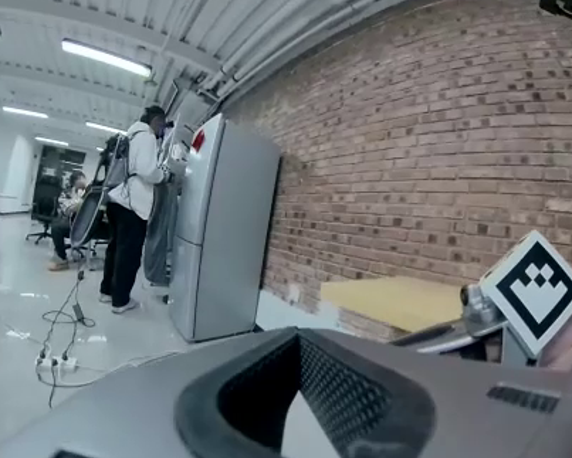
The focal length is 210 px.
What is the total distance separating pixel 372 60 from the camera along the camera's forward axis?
44.54 inches

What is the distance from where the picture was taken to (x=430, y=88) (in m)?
0.856

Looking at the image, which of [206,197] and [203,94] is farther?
[203,94]

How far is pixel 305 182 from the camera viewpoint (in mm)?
1474

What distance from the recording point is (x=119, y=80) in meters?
2.662

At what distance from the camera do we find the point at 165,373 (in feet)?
0.213

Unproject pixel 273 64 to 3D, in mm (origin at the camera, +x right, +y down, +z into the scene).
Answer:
(-158, -1802, 2011)

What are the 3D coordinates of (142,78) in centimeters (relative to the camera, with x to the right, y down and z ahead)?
(-201.4, -207.5, 232.3)

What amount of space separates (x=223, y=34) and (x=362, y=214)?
8.328 ft

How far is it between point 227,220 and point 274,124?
1063mm

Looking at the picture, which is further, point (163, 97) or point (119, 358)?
point (163, 97)

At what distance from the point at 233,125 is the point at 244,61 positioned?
1.307 m

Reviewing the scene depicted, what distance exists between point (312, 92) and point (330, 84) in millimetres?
171

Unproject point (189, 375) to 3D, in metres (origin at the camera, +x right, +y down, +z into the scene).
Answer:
(-0.035, 0.052, 0.065)

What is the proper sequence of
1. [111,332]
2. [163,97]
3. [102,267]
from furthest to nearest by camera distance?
[163,97] > [102,267] > [111,332]

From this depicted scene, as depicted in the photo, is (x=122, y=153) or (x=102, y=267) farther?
(x=102, y=267)

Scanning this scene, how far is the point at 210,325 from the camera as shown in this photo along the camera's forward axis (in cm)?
137.7

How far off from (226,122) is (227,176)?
360 mm

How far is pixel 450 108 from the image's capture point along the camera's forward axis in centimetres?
78.4

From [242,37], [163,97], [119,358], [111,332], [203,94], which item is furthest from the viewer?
[163,97]

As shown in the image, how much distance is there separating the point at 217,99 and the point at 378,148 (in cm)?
258.1

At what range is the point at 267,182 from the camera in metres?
1.597

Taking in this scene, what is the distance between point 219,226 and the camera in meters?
1.369
